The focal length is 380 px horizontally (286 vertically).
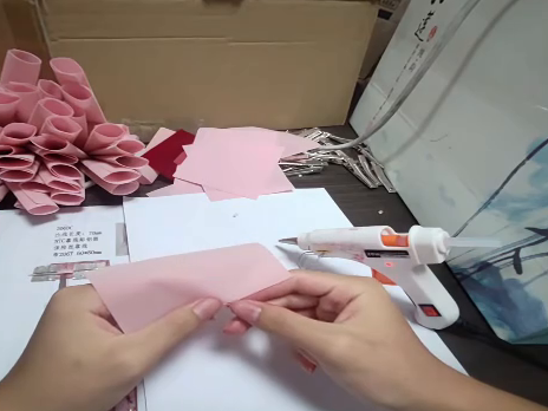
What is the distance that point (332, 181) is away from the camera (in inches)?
17.42

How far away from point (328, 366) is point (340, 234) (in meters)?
0.127

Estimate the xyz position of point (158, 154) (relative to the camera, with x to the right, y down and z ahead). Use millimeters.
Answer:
(-125, -71, 400)

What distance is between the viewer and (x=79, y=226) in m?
0.313

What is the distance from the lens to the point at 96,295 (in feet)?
0.557

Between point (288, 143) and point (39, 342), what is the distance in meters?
0.365

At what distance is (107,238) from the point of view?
307 millimetres

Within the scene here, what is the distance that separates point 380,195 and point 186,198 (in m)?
0.210

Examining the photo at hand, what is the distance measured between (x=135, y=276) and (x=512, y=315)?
264mm

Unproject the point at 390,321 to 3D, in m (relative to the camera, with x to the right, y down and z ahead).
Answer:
(0.059, 0.080, 0.198)

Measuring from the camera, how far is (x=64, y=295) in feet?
0.550

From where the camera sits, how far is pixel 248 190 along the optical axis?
1.268ft

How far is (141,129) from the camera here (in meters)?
0.418

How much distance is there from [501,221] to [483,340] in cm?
11.7

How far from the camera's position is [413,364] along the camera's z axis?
0.182m

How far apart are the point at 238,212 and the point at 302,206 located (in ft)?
0.221

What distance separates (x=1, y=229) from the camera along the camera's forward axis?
29.2cm

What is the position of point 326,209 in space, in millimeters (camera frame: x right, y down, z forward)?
(50, 6, 390)
